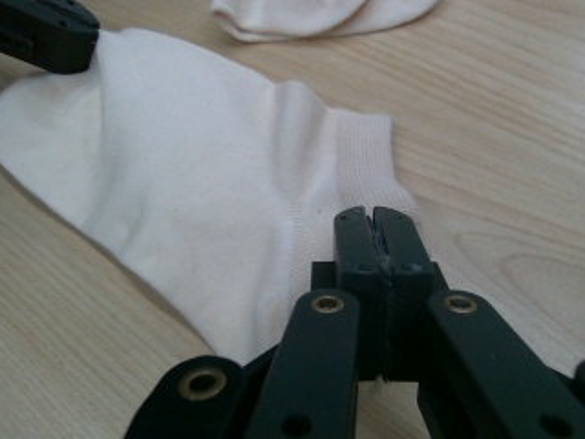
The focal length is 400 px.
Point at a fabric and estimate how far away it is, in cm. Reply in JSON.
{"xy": [191, 160], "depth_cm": 11.6}
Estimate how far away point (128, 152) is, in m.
0.12
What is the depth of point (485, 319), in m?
0.07
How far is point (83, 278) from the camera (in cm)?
12.9
